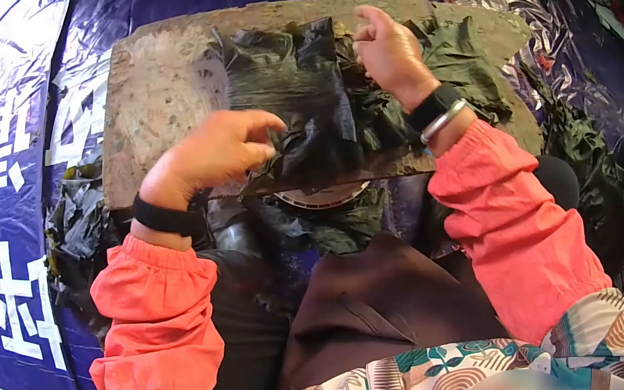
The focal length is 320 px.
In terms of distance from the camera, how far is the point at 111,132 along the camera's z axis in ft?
1.266

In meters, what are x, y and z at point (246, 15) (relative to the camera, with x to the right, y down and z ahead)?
(-0.097, -0.276, 0.425)

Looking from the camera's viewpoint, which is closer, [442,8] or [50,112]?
[442,8]

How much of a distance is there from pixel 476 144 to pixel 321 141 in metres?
0.189

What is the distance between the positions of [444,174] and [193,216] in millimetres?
838

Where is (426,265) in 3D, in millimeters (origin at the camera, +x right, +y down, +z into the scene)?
(165, 101, 428)

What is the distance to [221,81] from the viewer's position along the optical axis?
15.87 inches

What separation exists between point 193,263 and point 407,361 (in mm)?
214

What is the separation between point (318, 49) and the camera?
410mm

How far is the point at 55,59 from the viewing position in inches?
31.16

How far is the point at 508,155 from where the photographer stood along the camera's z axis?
0.267 meters

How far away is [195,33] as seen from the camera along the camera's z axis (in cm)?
41.7

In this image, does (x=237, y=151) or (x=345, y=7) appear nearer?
(x=237, y=151)

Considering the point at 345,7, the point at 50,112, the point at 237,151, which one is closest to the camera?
the point at 237,151

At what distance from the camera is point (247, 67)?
382 mm

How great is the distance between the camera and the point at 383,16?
320 mm

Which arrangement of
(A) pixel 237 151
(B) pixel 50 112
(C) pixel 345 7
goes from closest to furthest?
(A) pixel 237 151, (C) pixel 345 7, (B) pixel 50 112

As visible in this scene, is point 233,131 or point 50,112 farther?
point 50,112

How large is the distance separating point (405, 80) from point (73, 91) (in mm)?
1040

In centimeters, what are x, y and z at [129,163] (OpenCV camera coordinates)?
(-25.2, -4.1, 38.7)

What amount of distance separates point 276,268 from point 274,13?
0.569 metres

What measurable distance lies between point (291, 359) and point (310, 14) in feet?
1.563

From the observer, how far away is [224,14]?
0.422 meters
